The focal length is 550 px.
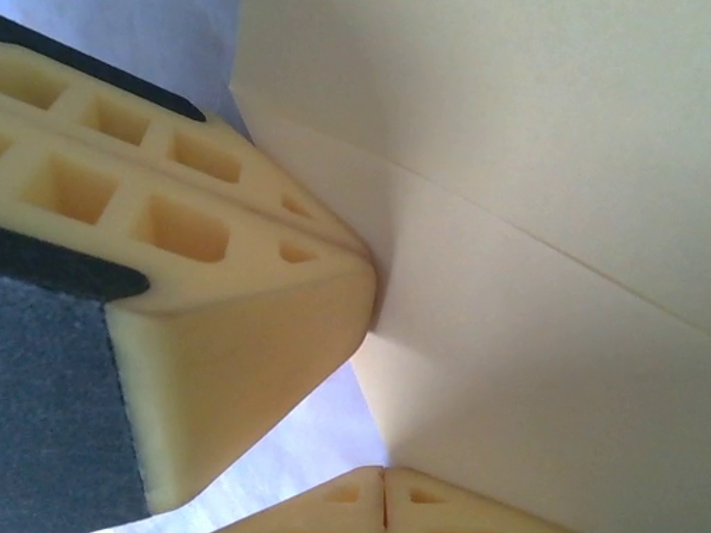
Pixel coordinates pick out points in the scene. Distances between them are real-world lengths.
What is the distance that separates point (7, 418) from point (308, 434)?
59 millimetres

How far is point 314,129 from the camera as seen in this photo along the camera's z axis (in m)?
0.085

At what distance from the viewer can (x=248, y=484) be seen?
128 mm

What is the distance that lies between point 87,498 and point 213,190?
0.132 feet

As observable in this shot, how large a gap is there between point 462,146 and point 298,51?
0.105ft

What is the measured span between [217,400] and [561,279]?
4.2 cm

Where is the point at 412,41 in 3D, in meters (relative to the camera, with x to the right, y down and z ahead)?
(0.007, -0.028, 0.070)

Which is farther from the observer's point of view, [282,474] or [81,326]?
[282,474]

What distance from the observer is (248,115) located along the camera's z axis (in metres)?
0.096

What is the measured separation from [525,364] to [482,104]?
1.27 inches

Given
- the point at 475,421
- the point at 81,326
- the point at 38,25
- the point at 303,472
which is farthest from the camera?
the point at 38,25

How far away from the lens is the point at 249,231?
0.226 feet

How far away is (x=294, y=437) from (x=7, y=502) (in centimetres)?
5.5

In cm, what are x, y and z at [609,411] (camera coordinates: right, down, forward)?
(3.0, 1.7, 6.2)

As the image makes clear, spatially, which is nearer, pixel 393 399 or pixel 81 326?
pixel 81 326

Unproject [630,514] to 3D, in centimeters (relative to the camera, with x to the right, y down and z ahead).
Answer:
(3.3, 3.0, 6.3)

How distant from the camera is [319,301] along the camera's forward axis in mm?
71

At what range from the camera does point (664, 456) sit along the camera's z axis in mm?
58

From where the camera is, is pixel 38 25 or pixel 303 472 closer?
pixel 303 472

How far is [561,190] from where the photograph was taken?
0.060 metres

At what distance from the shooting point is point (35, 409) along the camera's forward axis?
0.055m

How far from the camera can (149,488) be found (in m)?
0.065

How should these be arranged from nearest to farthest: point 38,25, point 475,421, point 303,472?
point 475,421, point 303,472, point 38,25
